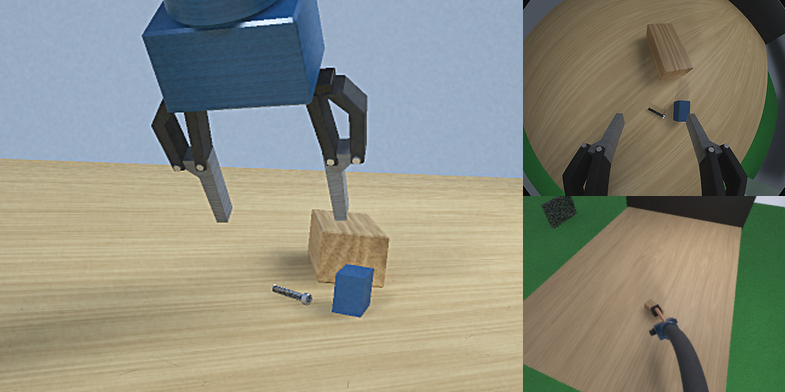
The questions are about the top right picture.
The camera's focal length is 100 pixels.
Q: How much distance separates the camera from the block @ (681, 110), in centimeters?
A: It's 14.4 cm away.
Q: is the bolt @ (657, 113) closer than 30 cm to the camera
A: Yep
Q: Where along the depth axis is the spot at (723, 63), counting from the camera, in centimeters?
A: 20.5 cm.
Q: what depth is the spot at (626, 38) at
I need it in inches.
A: That's 6.9 in.
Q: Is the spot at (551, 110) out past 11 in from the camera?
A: Nope
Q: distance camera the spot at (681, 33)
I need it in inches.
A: About 7.7 in from the camera.
